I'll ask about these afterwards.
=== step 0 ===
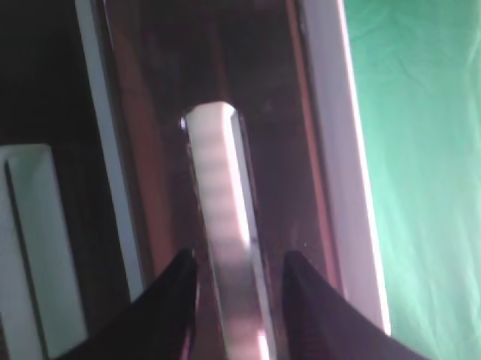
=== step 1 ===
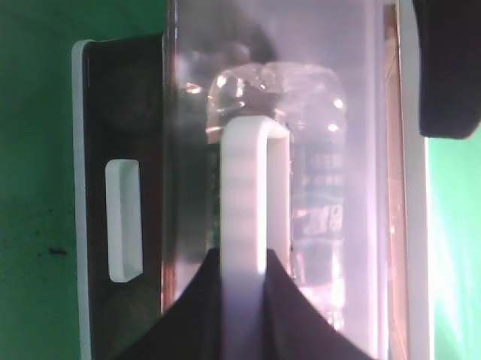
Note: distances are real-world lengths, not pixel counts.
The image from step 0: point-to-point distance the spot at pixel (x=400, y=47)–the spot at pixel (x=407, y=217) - 16 centimeters.
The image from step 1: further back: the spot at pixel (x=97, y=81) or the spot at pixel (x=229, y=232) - The spot at pixel (x=97, y=81).
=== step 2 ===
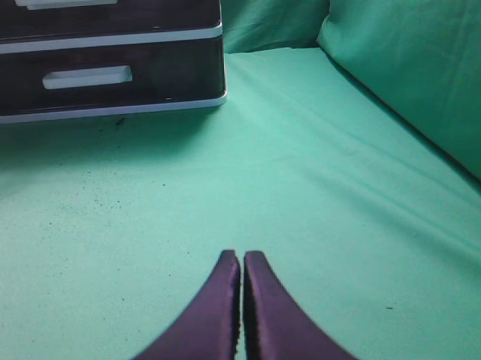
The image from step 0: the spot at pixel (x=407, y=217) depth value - 36 centimeters.
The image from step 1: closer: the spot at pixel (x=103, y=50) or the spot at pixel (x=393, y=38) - The spot at pixel (x=393, y=38).
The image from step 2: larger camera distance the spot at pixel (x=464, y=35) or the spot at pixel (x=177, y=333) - The spot at pixel (x=464, y=35).
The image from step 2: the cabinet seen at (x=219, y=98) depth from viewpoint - 48 centimeters.
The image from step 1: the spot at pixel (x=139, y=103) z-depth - 32 centimeters.
